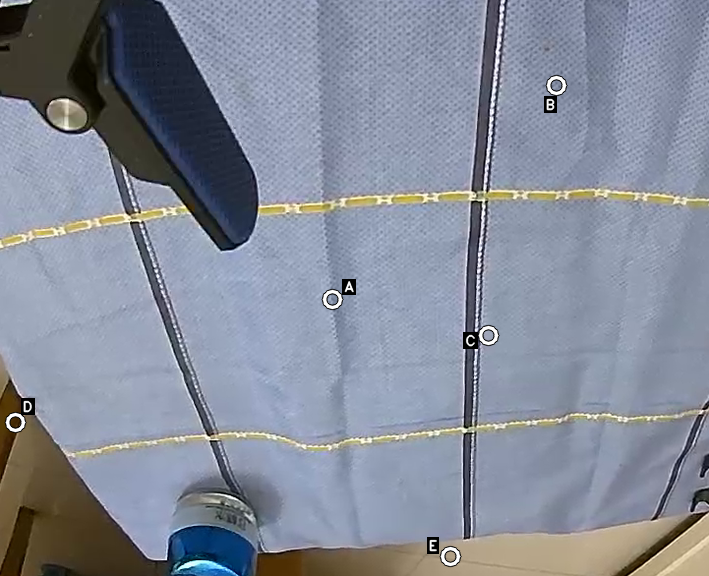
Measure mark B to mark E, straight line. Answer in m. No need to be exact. ~1.25 meters
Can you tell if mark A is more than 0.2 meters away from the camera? yes
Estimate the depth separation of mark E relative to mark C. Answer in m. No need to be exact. ~0.95 meters
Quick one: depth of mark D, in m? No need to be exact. ~0.89 meters
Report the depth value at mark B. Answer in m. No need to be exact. ~0.24 meters
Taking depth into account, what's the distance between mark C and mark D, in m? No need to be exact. ~0.89 meters
